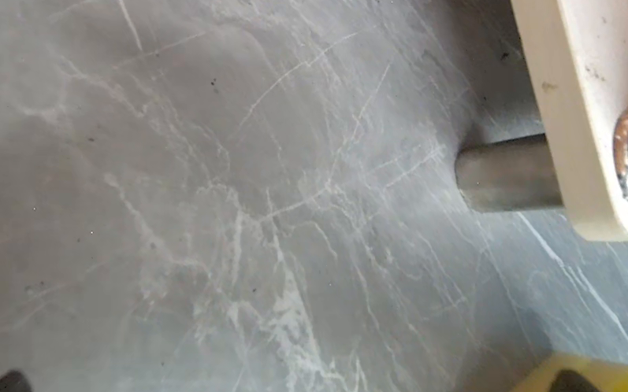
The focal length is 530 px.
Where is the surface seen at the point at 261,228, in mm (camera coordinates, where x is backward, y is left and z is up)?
(-171, 17, -8)

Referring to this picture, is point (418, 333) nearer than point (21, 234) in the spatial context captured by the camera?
No

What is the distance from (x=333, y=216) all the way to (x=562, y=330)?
4.69 inches

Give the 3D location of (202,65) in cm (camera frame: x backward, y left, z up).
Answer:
(-16.3, 3.6, 3.9)

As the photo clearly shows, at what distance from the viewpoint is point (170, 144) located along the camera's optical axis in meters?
0.157

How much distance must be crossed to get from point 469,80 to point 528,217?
0.060 meters

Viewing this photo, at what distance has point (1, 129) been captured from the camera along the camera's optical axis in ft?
0.444

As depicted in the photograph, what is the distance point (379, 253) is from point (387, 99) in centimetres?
5.3

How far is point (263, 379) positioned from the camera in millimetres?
169

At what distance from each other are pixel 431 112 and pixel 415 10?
0.040 meters

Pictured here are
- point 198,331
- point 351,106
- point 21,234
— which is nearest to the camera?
point 21,234

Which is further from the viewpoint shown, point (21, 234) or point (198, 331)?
point (198, 331)

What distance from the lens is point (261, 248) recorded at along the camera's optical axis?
0.559ft

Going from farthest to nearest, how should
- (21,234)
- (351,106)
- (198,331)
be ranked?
(351,106) > (198,331) > (21,234)

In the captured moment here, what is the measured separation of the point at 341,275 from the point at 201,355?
2.02 inches

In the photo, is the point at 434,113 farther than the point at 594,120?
Yes

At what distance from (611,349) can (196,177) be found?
0.200m

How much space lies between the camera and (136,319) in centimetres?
15.1

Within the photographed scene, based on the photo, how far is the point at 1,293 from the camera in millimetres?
135

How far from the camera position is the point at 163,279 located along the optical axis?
15.5 cm

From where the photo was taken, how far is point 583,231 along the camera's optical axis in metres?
0.164

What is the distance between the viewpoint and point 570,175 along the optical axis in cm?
15.9

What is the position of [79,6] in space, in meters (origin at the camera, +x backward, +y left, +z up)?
(-0.145, 0.068, 0.052)
